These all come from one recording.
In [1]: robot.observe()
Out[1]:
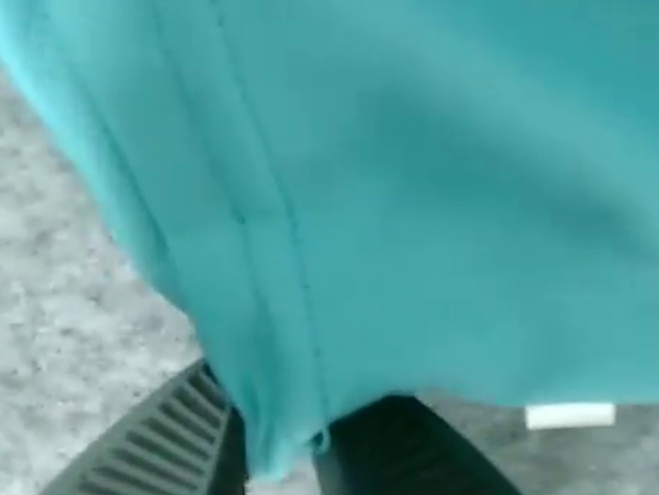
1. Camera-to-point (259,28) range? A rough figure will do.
9 centimetres
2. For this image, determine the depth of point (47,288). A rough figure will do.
12 centimetres
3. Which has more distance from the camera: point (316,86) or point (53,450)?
Point (53,450)
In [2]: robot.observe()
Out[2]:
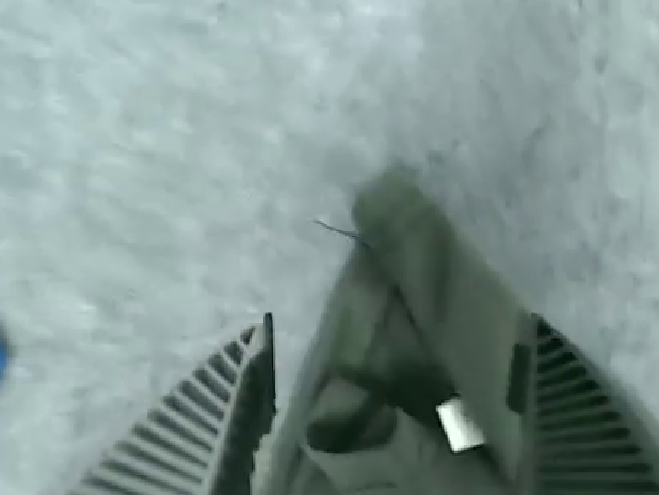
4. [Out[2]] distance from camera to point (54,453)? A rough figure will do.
19 centimetres
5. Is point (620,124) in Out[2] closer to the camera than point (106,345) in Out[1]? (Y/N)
N
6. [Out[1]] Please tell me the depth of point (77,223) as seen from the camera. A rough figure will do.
11 centimetres
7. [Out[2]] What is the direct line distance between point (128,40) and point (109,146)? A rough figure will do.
3 centimetres
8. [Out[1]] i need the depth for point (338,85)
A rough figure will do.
9 centimetres
